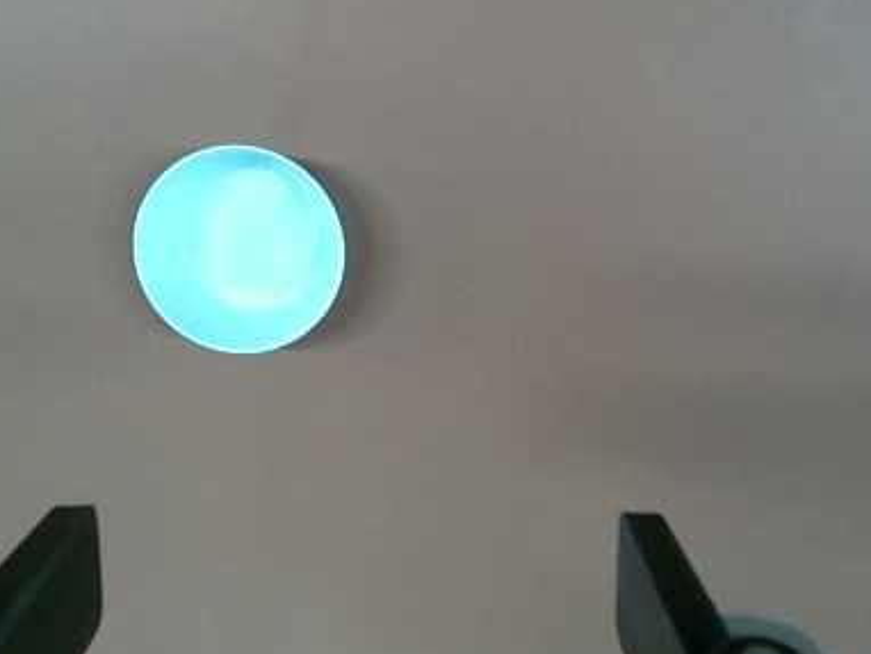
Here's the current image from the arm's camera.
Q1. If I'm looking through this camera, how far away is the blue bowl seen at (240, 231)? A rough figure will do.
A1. 21 inches.

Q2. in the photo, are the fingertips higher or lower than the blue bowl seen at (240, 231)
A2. Lower.

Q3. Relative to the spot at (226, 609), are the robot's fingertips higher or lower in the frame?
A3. Higher.

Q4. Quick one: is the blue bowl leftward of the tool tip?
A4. Yes.

